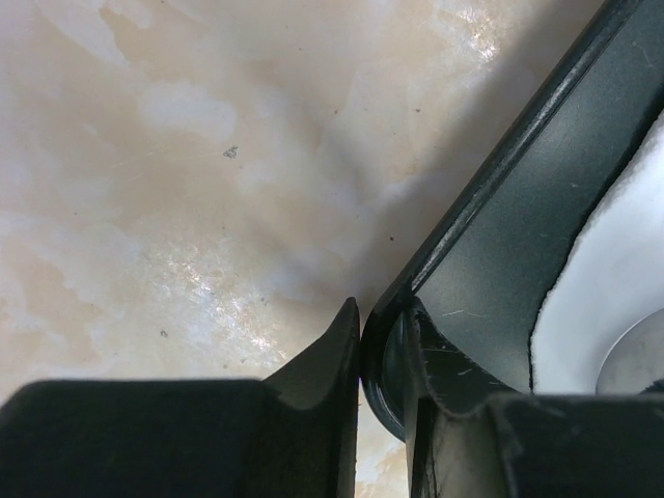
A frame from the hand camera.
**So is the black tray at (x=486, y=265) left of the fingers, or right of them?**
The answer is right.

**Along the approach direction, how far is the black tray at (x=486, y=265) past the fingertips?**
Approx. 15 millimetres.

